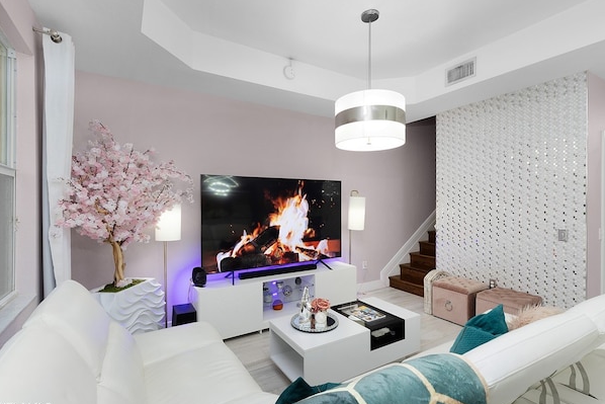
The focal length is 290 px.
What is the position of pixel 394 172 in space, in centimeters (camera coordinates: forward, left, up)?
(459, -144, 46)

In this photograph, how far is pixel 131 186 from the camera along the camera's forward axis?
2.22 meters

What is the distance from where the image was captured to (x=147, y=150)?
2.87 m

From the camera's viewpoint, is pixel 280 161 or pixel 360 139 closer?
pixel 360 139

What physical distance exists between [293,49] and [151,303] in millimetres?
2602

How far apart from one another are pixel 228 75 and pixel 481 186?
304 centimetres

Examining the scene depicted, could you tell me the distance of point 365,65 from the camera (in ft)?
10.3

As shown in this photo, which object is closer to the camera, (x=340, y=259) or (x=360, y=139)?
(x=360, y=139)

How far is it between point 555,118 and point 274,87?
278cm

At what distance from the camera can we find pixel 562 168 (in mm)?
2802

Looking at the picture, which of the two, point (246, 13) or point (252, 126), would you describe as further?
point (252, 126)

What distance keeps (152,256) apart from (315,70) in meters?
2.55

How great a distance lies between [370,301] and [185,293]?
186 centimetres

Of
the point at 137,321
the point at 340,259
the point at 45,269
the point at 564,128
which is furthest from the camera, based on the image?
the point at 340,259

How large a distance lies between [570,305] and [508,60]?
234 cm

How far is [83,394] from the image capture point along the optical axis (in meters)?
0.89

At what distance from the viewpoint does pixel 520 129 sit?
310cm

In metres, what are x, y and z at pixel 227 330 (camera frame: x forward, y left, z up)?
(2.79, 0.71, -1.22)

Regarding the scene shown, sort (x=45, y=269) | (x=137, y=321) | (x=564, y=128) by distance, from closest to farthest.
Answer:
(x=45, y=269) < (x=137, y=321) < (x=564, y=128)

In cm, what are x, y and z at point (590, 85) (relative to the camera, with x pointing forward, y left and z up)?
(269, -267, 108)

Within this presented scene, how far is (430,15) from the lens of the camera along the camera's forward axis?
2.35m

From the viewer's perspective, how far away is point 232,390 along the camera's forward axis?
1.41 metres

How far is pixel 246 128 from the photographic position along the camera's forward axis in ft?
11.1
